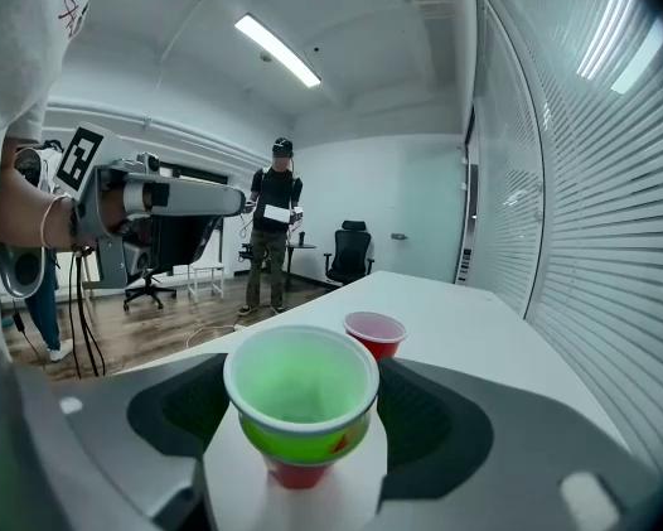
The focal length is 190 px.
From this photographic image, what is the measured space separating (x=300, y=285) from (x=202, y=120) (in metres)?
3.104

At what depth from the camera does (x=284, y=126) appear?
134.27 inches

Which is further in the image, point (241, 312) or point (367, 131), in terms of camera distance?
point (367, 131)

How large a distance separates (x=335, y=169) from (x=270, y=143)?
1462mm

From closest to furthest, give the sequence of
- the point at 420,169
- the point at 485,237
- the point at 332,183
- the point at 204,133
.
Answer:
the point at 485,237
the point at 204,133
the point at 420,169
the point at 332,183

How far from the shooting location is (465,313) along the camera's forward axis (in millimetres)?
540

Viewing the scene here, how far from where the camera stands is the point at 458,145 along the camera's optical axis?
220.1cm

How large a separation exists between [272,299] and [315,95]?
11.822ft

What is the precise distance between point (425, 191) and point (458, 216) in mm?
555

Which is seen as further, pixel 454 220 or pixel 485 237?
pixel 454 220

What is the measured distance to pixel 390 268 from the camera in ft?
9.178

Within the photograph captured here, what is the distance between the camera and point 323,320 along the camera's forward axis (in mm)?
403

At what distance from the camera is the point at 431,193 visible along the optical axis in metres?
2.446

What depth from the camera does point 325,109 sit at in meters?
3.125

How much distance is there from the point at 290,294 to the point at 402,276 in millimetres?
2038

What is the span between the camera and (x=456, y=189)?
2.283 metres

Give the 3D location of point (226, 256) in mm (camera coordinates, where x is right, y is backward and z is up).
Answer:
(-1908, -3175, 168)

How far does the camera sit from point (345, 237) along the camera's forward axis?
9.357ft

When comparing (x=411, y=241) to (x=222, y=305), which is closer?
(x=222, y=305)

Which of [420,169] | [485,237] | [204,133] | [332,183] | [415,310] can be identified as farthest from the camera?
[332,183]

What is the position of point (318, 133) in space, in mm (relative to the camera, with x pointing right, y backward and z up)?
(-201, -3230, 2511)

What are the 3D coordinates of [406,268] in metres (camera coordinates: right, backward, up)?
(1.071, -2.686, -0.034)

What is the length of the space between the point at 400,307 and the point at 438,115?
3.216m
